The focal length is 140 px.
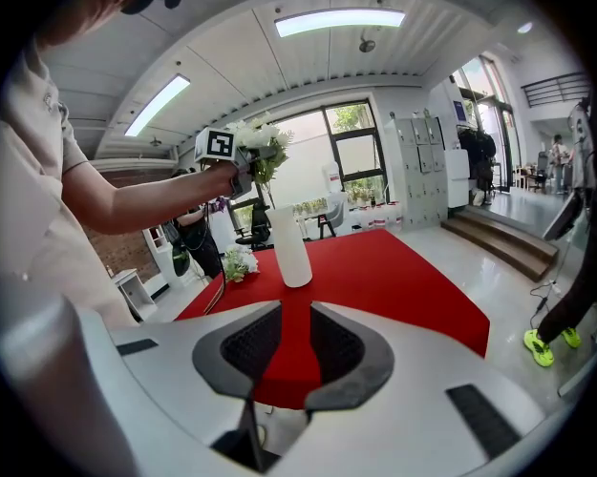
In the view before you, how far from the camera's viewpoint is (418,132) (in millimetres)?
1525

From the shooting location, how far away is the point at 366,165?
2.573 metres

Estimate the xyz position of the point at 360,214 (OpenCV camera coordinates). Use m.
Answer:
(1.081, -0.420, 2.384)

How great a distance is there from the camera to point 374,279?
0.360 m

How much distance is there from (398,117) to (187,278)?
4.931 meters

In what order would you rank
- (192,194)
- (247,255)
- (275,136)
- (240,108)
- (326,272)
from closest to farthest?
(192,194) < (275,136) < (326,272) < (247,255) < (240,108)

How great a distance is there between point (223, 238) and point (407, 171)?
3.929 metres

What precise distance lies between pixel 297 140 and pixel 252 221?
190.5cm

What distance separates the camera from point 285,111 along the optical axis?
84.98 inches

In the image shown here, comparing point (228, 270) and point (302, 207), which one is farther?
point (302, 207)

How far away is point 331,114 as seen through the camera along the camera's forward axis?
7.415ft

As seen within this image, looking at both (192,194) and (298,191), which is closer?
(192,194)

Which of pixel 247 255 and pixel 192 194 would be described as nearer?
pixel 192 194

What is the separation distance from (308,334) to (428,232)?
268.9 cm

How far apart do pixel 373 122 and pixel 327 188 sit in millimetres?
1729

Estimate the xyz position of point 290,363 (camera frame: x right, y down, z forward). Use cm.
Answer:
(-1.3, 22.2, 21.1)

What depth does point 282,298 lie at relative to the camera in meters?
0.392

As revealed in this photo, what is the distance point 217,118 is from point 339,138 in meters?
2.460

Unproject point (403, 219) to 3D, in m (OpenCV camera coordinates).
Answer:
(1.830, -0.312, 2.187)

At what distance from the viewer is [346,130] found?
7.705 ft

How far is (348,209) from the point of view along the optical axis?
2256mm

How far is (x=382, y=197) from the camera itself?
277.6 cm

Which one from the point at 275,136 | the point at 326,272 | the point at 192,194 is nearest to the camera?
the point at 192,194
